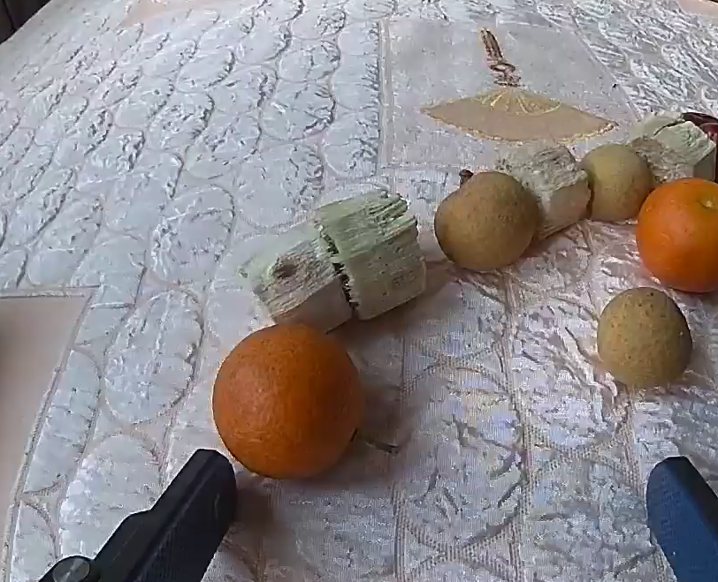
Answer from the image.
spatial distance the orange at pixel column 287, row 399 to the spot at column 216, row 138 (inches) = 5.7
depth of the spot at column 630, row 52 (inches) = 9.3
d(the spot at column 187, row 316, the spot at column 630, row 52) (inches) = 9.6
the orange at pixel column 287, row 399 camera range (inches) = 4.0
